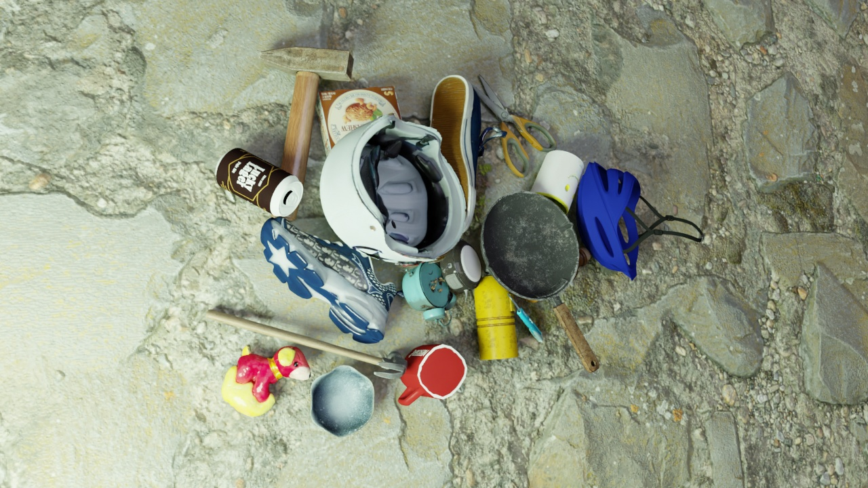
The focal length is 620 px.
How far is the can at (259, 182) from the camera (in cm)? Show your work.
Opposite edges: (219, 161), (299, 203)
Physical size: about 14.5 cm
Size in the image = sqrt((299 - 219)^2 + (203 - 161)^2) = 90 px
Depth = focal length * physical size / size in the image = 620 * 14.5 / 90 = 99.9 cm
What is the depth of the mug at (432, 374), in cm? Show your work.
Opposite edges: (399, 377), (465, 377)
Physical size: about 11.0 cm
Size in the image = 465 - 399 = 66 px
Depth = focal length * physical size / size in the image = 620 * 11.0 / 66 = 103.3 cm
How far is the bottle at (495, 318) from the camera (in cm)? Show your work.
Opposite edges: (490, 275), (498, 359)
Physical size: about 15.4 cm
Size in the image = sqrt((498 - 490)^2 + (359 - 275)^2) = 84 px
Depth = focal length * physical size / size in the image = 620 * 15.4 / 84 = 113.7 cm
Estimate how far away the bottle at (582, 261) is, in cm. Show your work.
Opposite edges: (585, 248), (534, 302)
Physical size: about 14.3 cm
Size in the image = sqrt((585 - 534)^2 + (302 - 248)^2) = 74 px
Depth = focal length * physical size / size in the image = 620 * 14.3 / 74 = 119.8 cm
